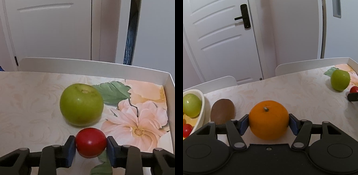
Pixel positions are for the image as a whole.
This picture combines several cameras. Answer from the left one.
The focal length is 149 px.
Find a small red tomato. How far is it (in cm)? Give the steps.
Location: (91, 142)
Edge pixels: (88, 127), (94, 157)
Size in pixels = √((94 − 88)² + (157 − 127)²) = 31 px
Real size ≈ 2.9 cm
Depth = focal length × real size / size in pixels = 149 × 2.9 / 31 = 13.9 cm
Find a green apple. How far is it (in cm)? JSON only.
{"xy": [81, 104], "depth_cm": 16.4}
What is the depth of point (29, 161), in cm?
8.6
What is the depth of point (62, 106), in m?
0.177
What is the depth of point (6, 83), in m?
0.257
